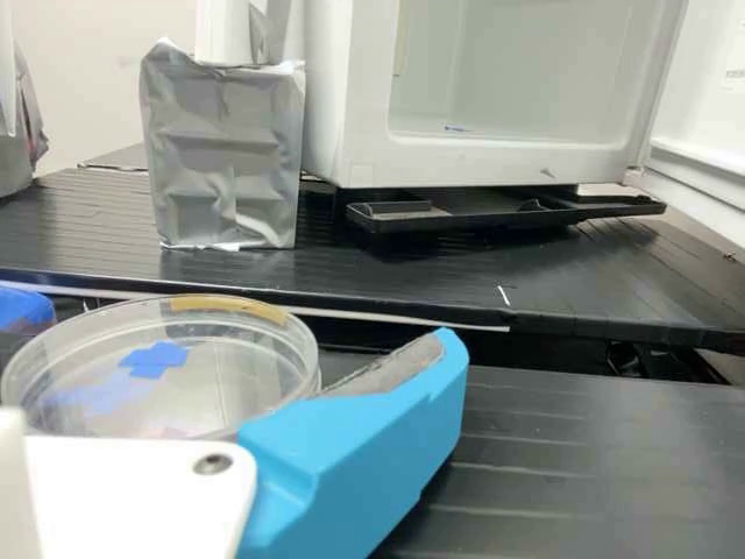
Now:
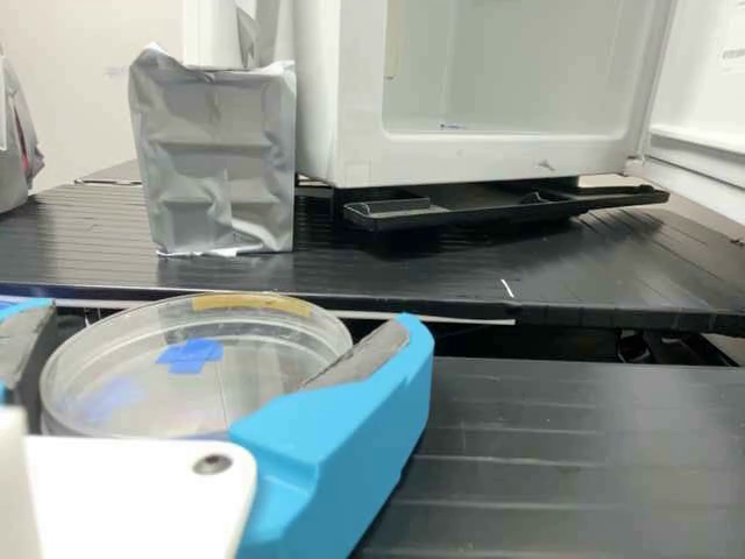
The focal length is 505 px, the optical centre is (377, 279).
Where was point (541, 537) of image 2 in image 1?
[526, 543]
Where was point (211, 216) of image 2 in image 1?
[216, 210]
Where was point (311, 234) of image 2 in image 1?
[312, 231]
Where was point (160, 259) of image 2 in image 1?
[163, 250]
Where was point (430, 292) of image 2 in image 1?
[428, 296]
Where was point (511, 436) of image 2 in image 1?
[502, 444]
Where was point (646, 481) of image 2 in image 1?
[628, 493]
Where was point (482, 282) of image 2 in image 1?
[479, 288]
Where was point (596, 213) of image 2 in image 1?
[594, 222]
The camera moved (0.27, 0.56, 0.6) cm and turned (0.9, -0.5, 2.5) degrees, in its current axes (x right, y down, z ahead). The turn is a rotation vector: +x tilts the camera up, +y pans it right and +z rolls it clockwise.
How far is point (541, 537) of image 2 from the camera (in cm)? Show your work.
Same point in image 1: (526, 543)
Lens distortion: small
Corrected for the turn = (526, 543) rotated by (-0.9, 0.5, -2.5) degrees = (544, 547)
Parallax in y = 547 - 537 = 10 px
Pixels from centre = 547 - 279 = 268 px
Depth = (focal length · move down - pixels from centre · move ahead) / parallax = (505 · 0.56 - 268 · 0.6) / 10 = (282.8 - 160.8) / 10 = 122 / 10 = 12.2 cm
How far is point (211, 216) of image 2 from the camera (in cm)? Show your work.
Same point in image 1: (216, 210)
Lens distortion: small
Corrected for the turn = (216, 210) rotated by (-0.9, 0.5, -2.5) degrees = (218, 225)
Parallax in y = 225 - 216 = 9 px, too small to triangulate
Depth by eye ≈ 32.4 cm
